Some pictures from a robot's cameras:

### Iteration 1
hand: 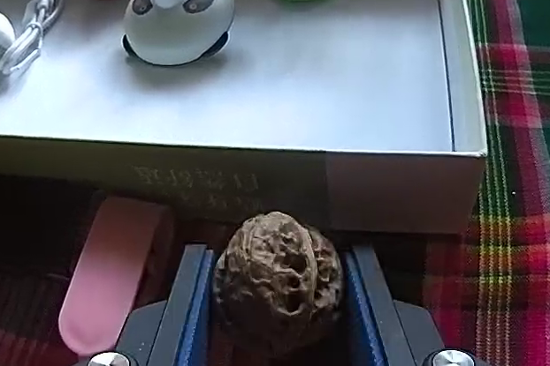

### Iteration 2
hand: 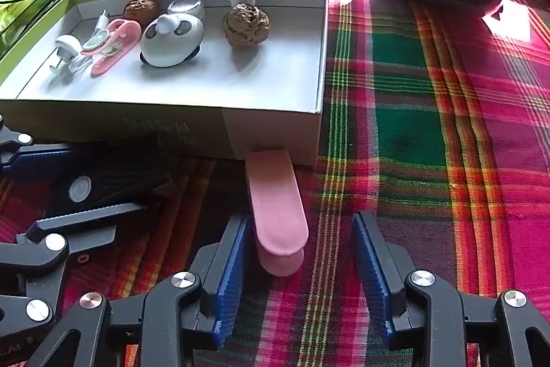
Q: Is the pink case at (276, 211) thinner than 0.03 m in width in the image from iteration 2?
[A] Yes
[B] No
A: [A]
